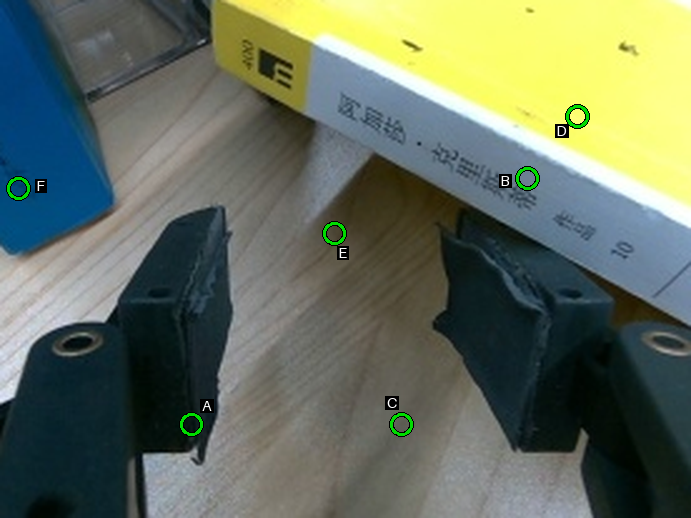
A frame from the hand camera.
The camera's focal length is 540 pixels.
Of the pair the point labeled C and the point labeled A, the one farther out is the point labeled C.
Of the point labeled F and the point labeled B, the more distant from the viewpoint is the point labeled F.
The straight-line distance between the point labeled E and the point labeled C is two inches.
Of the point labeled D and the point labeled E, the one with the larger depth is the point labeled E.
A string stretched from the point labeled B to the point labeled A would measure two inches.
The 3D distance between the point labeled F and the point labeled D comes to four inches.
